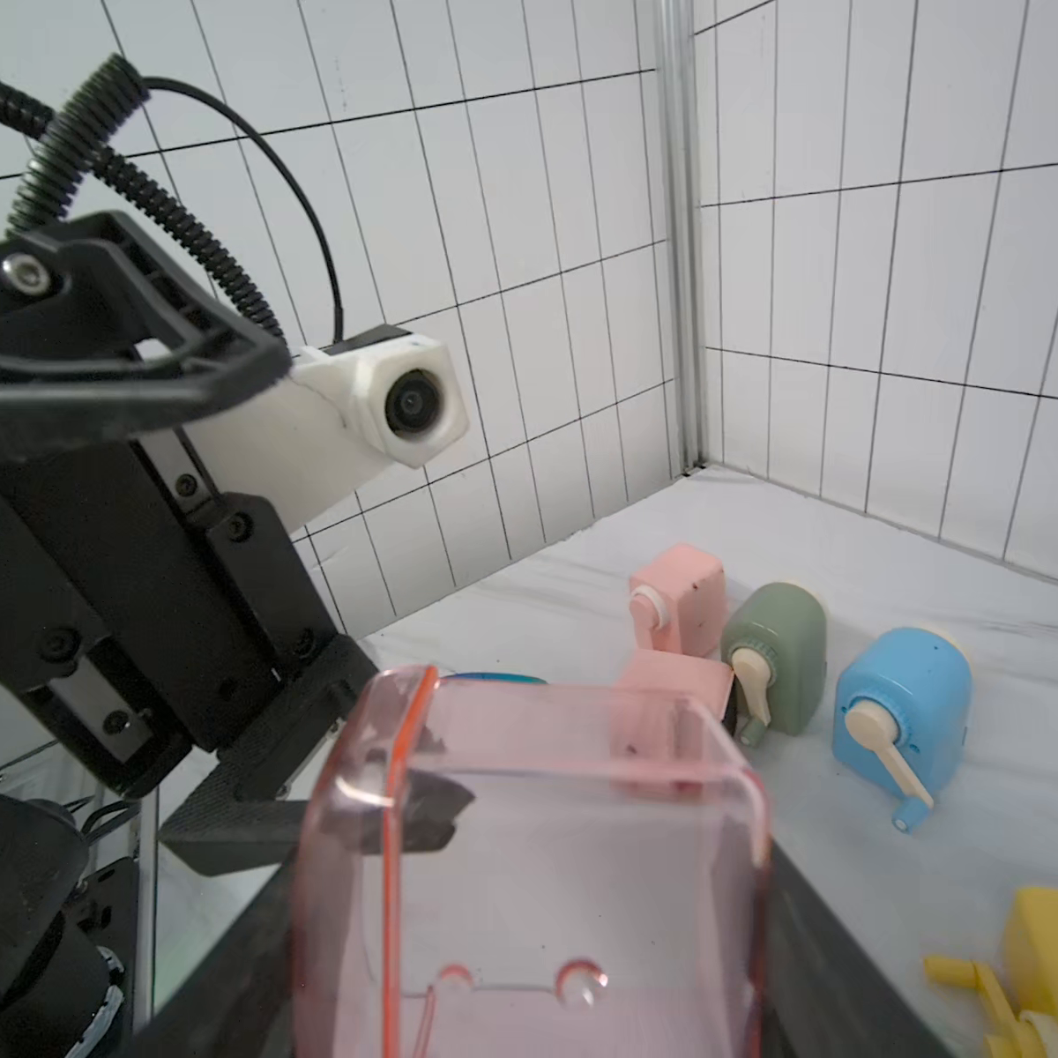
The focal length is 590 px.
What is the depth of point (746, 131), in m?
0.634
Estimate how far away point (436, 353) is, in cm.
19.1
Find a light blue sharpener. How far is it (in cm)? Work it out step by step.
Pixel: (902, 692)
Opposite edges: (854, 770), (969, 667)
Span in the image = √((969 - 854)² + (770 - 667)²) = 154 px
Actual span ≈ 8.9 cm
Distance from the camera = focal length · actual span / span in the image = 590 · 8.9 / 154 = 34.1 cm
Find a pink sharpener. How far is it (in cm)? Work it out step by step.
Pixel: (679, 607)
Opposite edges: (629, 600), (725, 600)
Span in the image = 725 - 629 = 96 px
Actual span ≈ 8.1 cm
Distance from the camera = focal length · actual span / span in the image = 590 · 8.1 / 96 = 49.8 cm
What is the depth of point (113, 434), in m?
0.083
